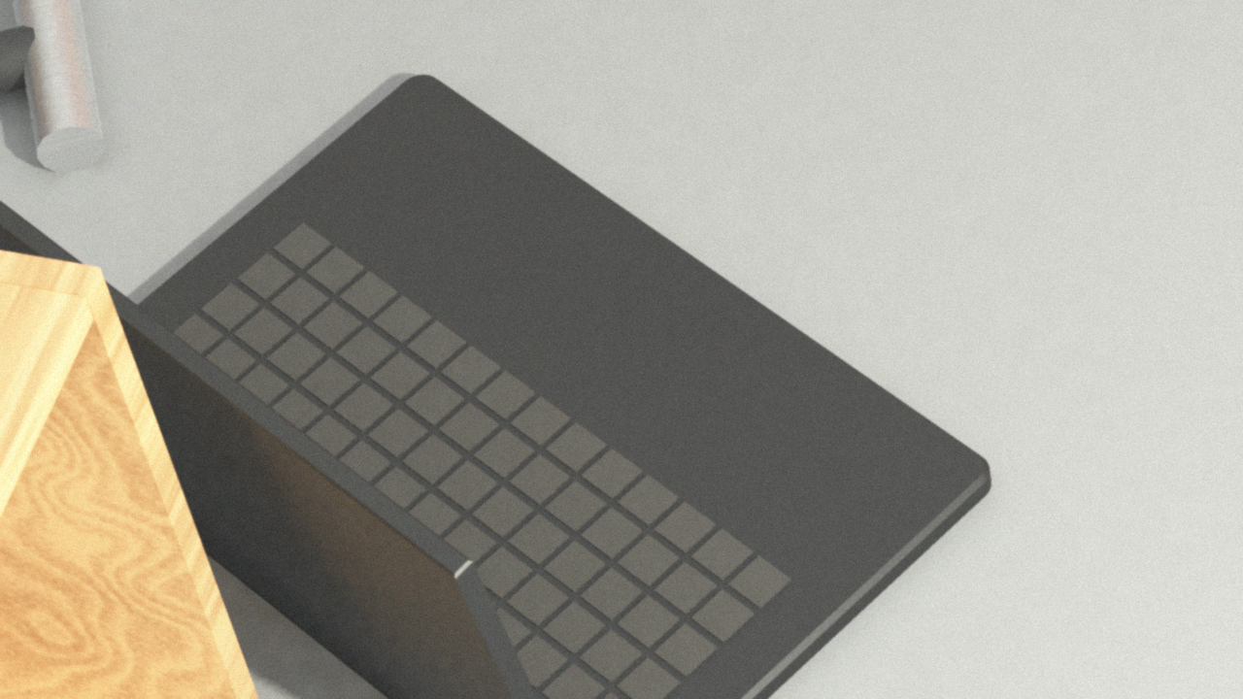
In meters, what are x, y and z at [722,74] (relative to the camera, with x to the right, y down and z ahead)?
(0.039, -0.108, 1.899)

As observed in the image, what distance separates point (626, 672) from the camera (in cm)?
171.8

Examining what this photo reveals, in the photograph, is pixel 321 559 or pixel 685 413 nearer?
pixel 321 559

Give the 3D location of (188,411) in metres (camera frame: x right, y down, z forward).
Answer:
(-0.146, 0.021, 1.631)

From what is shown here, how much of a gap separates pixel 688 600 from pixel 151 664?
0.640 ft

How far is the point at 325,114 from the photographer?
191.6 cm

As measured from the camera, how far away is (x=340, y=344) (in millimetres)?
1828

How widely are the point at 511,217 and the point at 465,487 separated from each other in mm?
128

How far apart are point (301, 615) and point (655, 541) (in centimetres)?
13.0

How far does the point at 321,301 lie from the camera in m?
1.841

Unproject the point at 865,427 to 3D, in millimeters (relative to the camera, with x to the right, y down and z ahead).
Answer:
(89, 29, 1768)

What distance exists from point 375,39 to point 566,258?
0.508ft

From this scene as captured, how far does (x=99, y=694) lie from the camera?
1710mm

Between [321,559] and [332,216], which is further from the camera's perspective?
[332,216]

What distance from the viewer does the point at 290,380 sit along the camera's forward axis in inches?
71.70

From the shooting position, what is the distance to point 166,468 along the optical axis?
1.587 meters

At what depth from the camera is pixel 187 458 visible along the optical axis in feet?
5.539

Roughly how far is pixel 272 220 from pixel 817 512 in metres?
0.263

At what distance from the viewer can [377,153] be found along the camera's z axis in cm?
188.4

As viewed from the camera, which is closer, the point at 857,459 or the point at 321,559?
the point at 321,559

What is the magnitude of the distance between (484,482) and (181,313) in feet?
0.497
